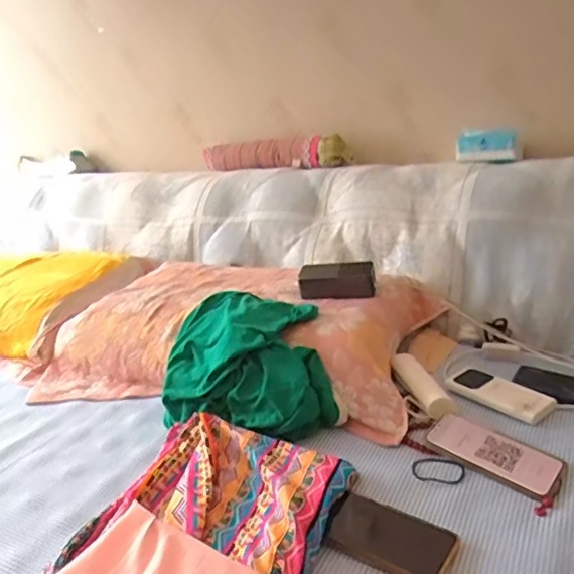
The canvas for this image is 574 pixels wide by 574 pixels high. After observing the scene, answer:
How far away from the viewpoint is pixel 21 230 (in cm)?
170.9

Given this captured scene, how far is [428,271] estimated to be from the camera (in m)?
1.100

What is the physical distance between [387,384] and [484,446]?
165 mm

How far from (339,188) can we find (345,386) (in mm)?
554

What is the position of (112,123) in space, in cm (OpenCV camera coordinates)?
(-55.9, -52.3, 179.8)

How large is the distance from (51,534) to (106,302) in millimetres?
495

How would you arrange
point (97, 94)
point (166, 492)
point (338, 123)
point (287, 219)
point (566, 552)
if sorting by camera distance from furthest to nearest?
1. point (97, 94)
2. point (338, 123)
3. point (287, 219)
4. point (166, 492)
5. point (566, 552)

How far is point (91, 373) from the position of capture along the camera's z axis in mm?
1030

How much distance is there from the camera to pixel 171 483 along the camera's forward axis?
709 mm

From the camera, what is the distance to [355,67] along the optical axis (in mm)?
1349

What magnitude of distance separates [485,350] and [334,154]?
0.585m

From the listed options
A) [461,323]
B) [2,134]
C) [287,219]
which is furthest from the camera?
[2,134]

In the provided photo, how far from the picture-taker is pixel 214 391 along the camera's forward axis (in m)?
0.810

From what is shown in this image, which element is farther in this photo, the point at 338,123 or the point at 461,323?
the point at 338,123

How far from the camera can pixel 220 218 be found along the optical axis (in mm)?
1353

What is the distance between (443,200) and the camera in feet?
3.664

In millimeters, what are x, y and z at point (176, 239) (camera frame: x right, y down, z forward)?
(-274, -119, 1398)

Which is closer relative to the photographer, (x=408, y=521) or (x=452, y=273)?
(x=408, y=521)

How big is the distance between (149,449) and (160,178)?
85.7 cm

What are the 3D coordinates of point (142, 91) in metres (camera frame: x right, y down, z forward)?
(-0.429, -0.582, 1.671)

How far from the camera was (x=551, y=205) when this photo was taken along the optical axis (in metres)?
1.026

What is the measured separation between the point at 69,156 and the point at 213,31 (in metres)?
0.659

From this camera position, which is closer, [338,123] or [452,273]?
[452,273]
